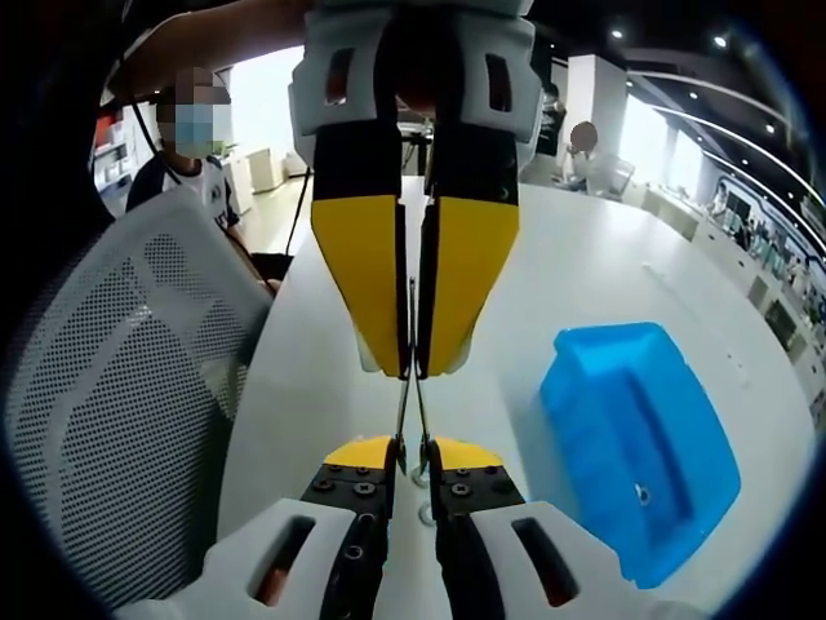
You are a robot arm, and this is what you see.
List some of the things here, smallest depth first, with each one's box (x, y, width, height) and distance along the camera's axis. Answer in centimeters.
- metal ring: [418, 501, 18, 26], 12.0 cm
- metal ring: [410, 466, 20, 24], 13.7 cm
- gray mesh chair: [586, 154, 49, 46], 167.6 cm
- white cabinet: [222, 155, 31, 59], 225.0 cm
- white cabinet: [247, 147, 37, 47], 296.4 cm

